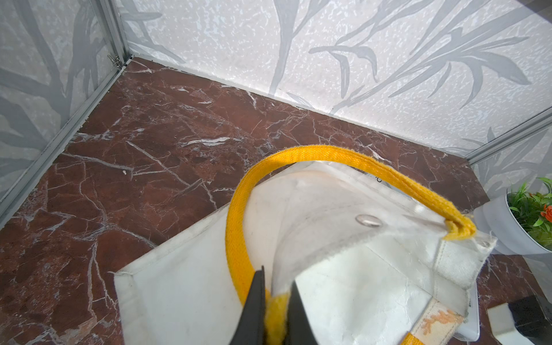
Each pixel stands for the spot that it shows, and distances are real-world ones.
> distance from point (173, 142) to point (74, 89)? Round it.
23 centimeters
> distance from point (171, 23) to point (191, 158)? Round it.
31 centimeters
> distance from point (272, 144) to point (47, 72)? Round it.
42 centimeters
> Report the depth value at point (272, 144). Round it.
46 centimeters
